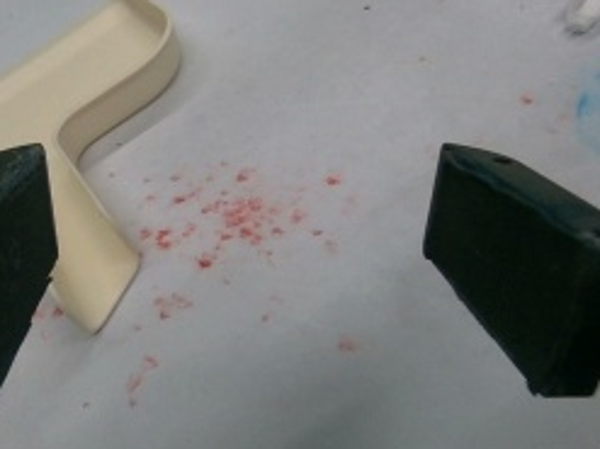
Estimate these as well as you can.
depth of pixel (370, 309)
~152 millimetres
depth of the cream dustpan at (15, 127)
~232 millimetres
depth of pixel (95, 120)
~207 millimetres
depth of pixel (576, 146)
~173 millimetres
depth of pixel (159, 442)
~139 millimetres
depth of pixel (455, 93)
~194 millimetres
